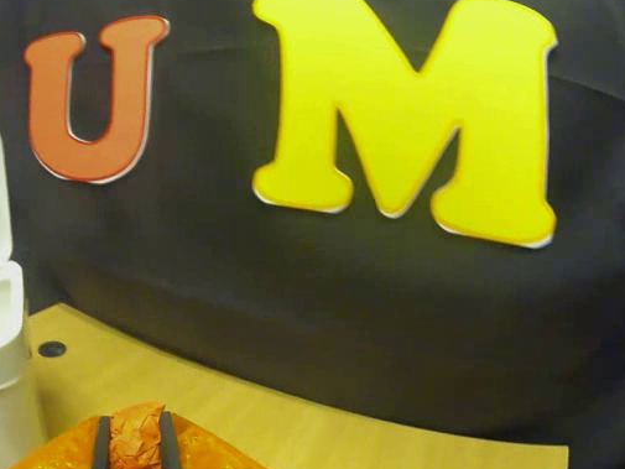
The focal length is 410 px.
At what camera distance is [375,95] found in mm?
403

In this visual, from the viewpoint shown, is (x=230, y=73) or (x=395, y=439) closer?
(x=230, y=73)

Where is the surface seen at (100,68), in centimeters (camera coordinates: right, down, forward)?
(-27.9, -28.0, 46.2)

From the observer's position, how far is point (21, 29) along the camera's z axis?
473mm

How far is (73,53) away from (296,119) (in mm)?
371

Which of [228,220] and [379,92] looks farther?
[228,220]

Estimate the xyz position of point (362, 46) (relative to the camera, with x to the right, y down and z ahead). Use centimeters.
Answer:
(7.6, -22.6, 39.2)

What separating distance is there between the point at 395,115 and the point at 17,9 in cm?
68.2

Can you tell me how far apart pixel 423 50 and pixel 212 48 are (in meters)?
0.255

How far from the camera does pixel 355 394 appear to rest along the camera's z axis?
1.767 feet

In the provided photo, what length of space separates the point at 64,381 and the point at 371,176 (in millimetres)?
548

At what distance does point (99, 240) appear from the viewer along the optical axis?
54.6 centimetres

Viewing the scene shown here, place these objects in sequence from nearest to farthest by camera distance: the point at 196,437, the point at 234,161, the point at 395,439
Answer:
1. the point at 196,437
2. the point at 234,161
3. the point at 395,439

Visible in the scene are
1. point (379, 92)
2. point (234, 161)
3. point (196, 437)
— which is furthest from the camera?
point (234, 161)

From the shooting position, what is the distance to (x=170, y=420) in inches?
4.73

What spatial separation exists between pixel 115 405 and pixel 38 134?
1.700ft

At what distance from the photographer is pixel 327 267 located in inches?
18.54

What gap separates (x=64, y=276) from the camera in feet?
1.968

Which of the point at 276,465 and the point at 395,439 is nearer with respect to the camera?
the point at 276,465

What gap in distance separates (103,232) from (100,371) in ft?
0.860

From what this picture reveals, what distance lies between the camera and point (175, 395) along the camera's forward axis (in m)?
0.524

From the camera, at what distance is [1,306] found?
299 millimetres

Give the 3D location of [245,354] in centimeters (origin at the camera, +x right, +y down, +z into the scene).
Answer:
(-9.0, 20.2, 56.0)
